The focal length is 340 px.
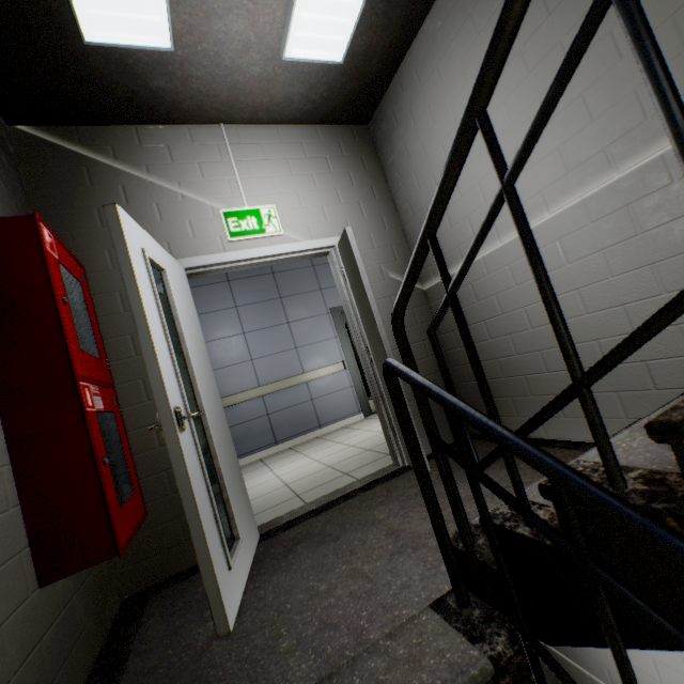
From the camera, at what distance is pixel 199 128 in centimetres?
295

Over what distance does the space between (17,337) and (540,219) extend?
9.58 feet

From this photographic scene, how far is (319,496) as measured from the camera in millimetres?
2936

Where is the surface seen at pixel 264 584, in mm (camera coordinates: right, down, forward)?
(-416, 1299, 1836)

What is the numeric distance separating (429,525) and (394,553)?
0.90ft

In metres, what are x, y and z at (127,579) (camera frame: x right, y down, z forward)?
(-1.38, 1.53, 2.20)

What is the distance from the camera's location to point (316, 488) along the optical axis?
124 inches

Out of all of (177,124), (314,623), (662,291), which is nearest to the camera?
(314,623)

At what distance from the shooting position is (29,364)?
1.49 metres

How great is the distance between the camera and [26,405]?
146cm

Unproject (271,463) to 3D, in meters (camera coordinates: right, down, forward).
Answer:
(-1.01, 1.76, 4.95)

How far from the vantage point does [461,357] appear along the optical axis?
3230 mm

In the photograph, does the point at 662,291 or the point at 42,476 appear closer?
the point at 42,476

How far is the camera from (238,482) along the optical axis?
7.71 feet

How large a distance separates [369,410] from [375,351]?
3.72m

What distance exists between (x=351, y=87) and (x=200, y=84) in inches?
50.7

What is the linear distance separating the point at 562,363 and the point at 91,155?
378cm

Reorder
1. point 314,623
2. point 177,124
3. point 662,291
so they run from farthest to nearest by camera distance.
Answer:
point 177,124 → point 662,291 → point 314,623

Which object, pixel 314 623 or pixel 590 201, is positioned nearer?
pixel 314 623

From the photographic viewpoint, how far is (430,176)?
9.87ft

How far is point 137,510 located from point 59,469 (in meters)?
0.58

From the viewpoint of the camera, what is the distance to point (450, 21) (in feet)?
8.07
